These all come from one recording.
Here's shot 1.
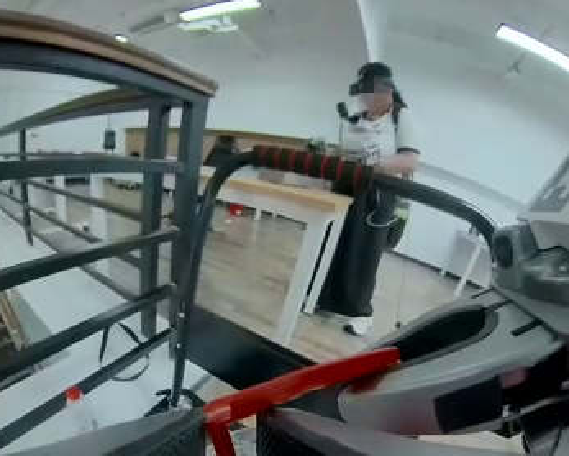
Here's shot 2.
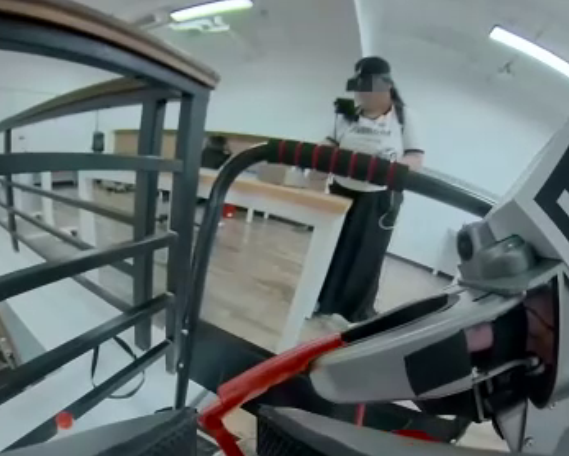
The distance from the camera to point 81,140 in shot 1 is 423 cm.
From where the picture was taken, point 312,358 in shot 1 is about 114 cm away.
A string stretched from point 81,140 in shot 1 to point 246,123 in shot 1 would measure 352 cm.
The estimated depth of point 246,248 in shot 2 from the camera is 260 cm.
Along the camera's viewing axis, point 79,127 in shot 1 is 412 cm out.
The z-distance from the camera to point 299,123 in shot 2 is 417 cm.
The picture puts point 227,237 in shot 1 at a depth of 280 cm.
